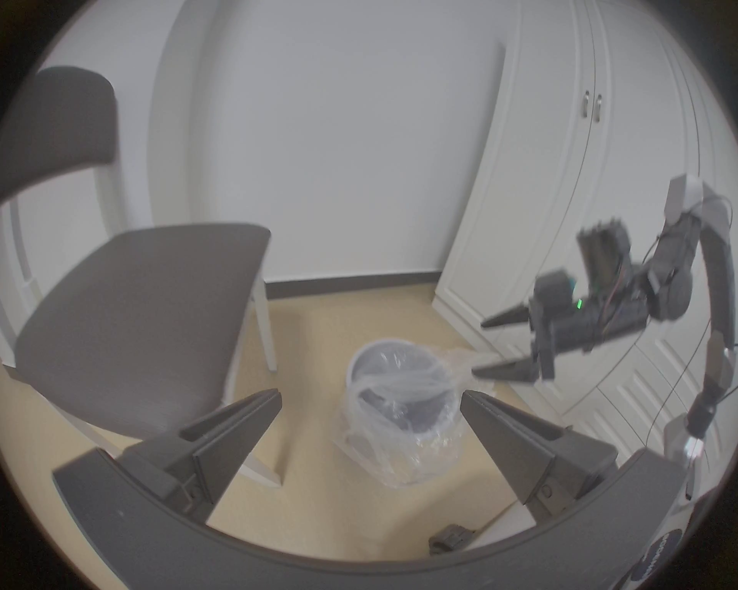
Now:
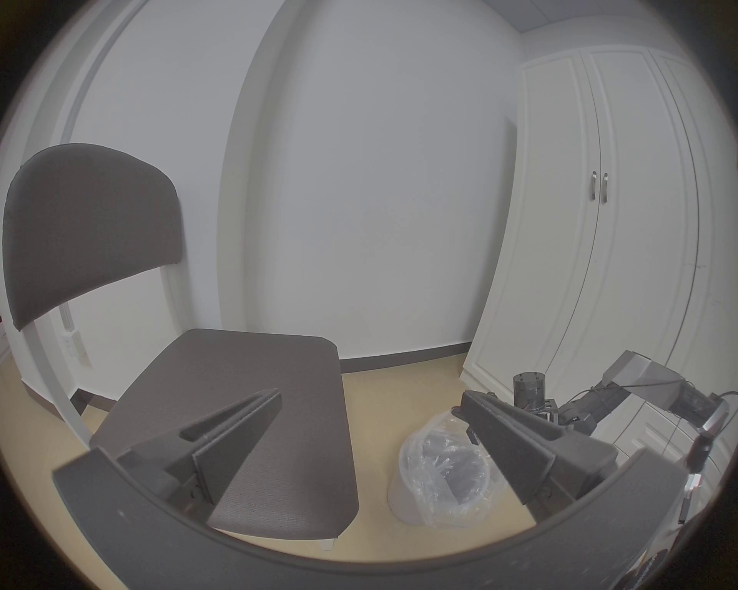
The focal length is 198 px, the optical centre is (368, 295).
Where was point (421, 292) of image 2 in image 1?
[390, 207]
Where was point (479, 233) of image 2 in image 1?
[459, 152]
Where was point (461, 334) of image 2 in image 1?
[434, 261]
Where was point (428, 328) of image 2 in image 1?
[397, 250]
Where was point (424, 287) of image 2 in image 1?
[393, 202]
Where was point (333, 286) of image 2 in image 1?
[288, 194]
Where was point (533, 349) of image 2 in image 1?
[510, 272]
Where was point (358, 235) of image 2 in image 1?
[315, 135]
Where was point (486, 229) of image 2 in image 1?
[467, 148]
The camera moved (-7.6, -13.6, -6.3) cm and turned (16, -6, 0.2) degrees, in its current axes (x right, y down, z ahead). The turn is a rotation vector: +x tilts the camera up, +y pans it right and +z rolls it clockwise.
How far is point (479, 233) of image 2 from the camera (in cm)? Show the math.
Match in image 1: (459, 152)
Lens distortion: too large to triangulate
Depth by eye: about 99.2 cm
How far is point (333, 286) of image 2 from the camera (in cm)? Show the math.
Match in image 1: (288, 194)
Lens distortion: too large to triangulate
Depth by eye: about 80.4 cm
